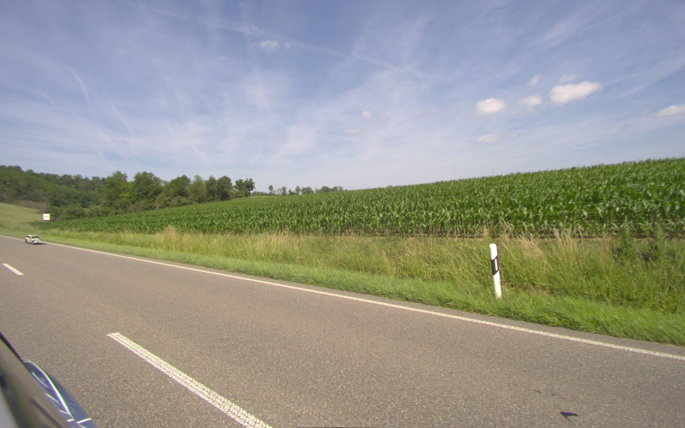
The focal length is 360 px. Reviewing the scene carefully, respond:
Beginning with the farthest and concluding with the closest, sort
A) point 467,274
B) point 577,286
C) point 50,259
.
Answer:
point 50,259 → point 467,274 → point 577,286

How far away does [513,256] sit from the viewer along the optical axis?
784 centimetres

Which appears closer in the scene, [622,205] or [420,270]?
[420,270]

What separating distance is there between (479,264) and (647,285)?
9.65ft

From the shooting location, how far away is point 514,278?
727 centimetres

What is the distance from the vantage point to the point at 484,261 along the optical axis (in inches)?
311

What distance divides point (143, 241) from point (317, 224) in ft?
40.9

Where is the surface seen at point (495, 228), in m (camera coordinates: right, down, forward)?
(5.41, 0.51, 12.16)

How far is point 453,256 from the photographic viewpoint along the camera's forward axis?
8.58 meters

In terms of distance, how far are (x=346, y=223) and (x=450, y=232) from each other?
16.2 ft

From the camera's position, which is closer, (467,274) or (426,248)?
(467,274)

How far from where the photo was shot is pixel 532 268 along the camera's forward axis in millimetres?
7140

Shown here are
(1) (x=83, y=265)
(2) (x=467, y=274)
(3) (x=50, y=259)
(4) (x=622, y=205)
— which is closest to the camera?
(2) (x=467, y=274)

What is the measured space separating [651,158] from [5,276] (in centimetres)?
3766

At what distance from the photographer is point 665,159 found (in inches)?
870

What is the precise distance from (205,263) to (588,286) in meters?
9.94

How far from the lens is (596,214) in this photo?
9.08 m

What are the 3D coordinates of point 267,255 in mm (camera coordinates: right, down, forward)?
(-2365, 1414, 12105)

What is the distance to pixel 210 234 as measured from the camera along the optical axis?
20138mm

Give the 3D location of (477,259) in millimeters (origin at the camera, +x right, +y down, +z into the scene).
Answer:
(3242, 1056, 8253)

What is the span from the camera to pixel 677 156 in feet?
71.7

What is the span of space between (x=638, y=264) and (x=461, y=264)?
324 cm

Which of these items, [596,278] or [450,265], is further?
[450,265]
